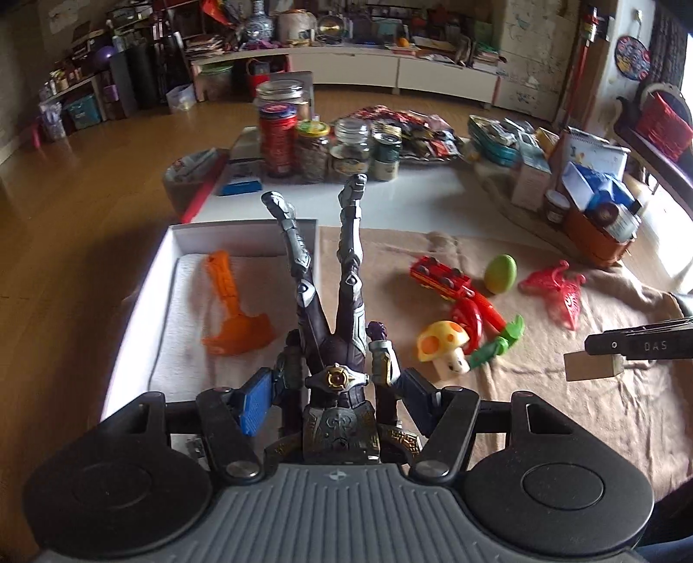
Question: Looking at this photo, what's the depth of the orange toy axe near (230, 303)? Give it in m. Number only.
Answer: 0.371

Question: What is the Euclidean distance between the white box near (243, 230) and the orange toy axe near (230, 303)? Give it in m. Number only.
Answer: 0.097

Question: delta depth the white box near (243, 230) vs the point at (424, 465)? Give it in m. Number only.
Answer: 0.333

Question: Q: distance between the point at (162, 73) and the red toy truck near (440, 277)? Give it in m. Number only.
Answer: 2.776

Question: What depth would a depth sensor at the camera report for the red toy truck near (440, 277)? Give it in m. Number only.
Answer: 0.441

Question: i need the depth for the point at (448, 461)
Give it in m. Number only.
Answer: 0.062

